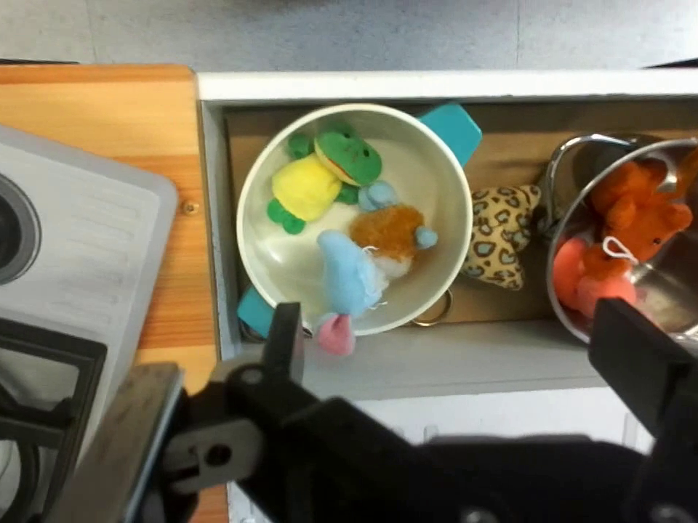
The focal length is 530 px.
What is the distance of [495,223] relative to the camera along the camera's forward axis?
320 millimetres

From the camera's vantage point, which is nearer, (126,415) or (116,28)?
(126,415)

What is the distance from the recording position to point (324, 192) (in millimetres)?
313

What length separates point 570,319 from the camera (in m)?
0.311

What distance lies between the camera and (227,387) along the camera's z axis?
0.366 ft

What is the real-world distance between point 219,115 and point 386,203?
108 millimetres

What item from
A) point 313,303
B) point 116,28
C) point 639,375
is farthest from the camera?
point 116,28

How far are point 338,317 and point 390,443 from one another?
0.683ft

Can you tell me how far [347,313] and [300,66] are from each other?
0.585 m

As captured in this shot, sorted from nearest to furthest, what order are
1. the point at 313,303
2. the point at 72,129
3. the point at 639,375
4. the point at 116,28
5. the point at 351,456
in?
1. the point at 351,456
2. the point at 639,375
3. the point at 72,129
4. the point at 313,303
5. the point at 116,28

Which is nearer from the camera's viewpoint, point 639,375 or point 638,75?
point 639,375

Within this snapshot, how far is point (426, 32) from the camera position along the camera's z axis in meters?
0.789

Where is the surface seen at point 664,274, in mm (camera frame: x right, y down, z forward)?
(207, 8, 345)

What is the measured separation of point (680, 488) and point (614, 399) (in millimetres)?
236

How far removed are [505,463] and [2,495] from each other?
0.808 feet

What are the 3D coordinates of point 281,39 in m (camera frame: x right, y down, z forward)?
(-0.098, -0.321, 0.774)

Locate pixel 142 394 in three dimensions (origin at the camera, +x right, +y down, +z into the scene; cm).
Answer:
(-4.1, 2.6, 10.6)

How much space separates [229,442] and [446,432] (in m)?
0.196

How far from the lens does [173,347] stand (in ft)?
0.835

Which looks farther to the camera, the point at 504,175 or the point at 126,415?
the point at 504,175

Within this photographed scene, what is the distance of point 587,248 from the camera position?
33.9cm

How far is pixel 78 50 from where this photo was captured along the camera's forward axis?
756 millimetres

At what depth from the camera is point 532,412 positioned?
0.912ft
